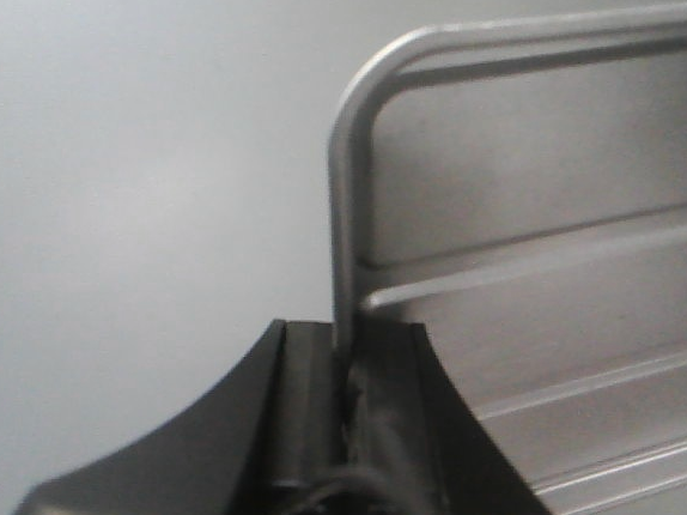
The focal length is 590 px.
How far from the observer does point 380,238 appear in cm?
12.8

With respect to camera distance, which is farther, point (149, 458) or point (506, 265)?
point (506, 265)

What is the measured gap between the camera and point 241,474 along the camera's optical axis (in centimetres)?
6.8

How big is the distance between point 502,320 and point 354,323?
0.053m

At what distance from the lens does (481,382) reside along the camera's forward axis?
15.7 centimetres

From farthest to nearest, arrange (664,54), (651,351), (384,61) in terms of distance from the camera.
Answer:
(651,351) > (664,54) > (384,61)

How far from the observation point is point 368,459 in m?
0.081

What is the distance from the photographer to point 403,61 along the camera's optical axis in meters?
0.108

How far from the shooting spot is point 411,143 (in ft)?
0.404

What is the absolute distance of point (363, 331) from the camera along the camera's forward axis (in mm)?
112

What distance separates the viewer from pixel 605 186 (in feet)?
0.475

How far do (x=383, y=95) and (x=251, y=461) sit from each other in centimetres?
7.2

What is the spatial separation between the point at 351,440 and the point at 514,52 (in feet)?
0.266

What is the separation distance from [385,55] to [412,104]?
16mm

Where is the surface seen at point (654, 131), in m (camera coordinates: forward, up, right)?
(0.142, 0.030, 0.074)

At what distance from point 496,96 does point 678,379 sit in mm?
105

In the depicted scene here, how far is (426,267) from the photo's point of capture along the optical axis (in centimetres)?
13.4

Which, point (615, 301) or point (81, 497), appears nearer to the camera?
point (81, 497)

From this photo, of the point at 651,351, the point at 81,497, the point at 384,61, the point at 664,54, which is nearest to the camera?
the point at 81,497

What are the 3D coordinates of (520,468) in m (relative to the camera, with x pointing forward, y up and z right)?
(0.172, -0.060, 0.050)

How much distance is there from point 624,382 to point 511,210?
0.067 m

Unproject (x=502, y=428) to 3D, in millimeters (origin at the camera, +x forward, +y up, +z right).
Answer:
(163, -46, 43)

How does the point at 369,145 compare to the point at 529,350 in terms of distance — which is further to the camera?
the point at 529,350
